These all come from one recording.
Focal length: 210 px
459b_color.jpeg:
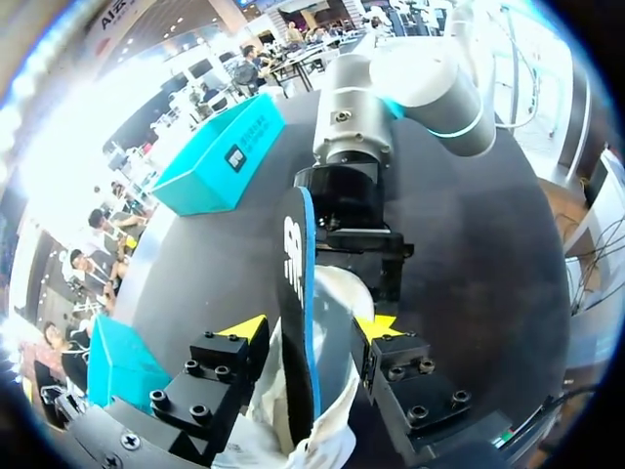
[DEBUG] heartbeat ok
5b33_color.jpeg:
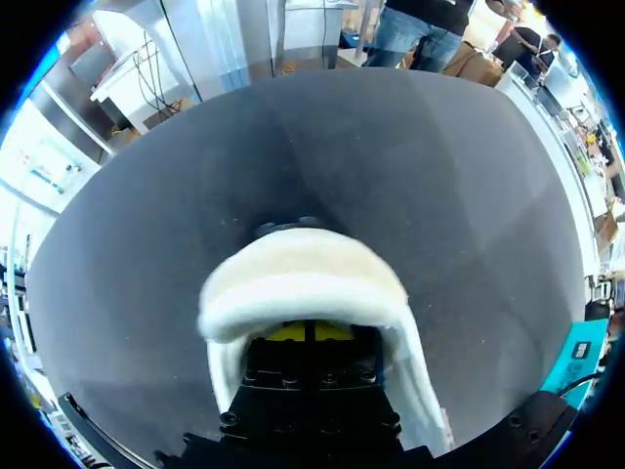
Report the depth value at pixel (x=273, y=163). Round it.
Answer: 0.17m
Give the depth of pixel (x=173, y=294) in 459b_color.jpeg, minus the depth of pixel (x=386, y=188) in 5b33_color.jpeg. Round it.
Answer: 0.23m
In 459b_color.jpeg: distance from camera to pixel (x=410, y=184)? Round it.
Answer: 0.30m
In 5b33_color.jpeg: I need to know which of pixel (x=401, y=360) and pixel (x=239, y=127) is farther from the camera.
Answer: pixel (x=239, y=127)
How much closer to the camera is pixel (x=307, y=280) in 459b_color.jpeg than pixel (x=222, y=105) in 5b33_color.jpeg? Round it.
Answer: 0.09m
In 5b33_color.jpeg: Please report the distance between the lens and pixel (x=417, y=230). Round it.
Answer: 0.16m
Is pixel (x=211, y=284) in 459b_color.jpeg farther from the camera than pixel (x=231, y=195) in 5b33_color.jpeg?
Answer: yes
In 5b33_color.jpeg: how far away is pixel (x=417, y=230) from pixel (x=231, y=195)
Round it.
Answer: 0.16m
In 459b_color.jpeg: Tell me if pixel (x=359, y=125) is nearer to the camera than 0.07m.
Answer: no
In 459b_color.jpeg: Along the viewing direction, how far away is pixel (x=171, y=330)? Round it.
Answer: 0.34m
